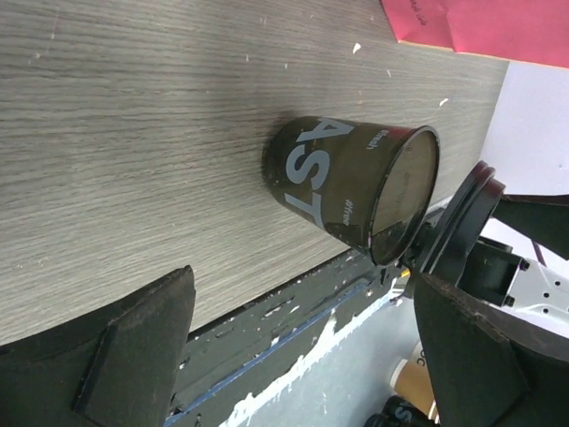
How far ahead of the fingertips, along the approach axis, is the dark paper cup, in centimeters?

about 8.2 centimeters

Determine the left-right offset of the dark paper cup from the fingertips. Use centimeters.

right 2.4 centimeters

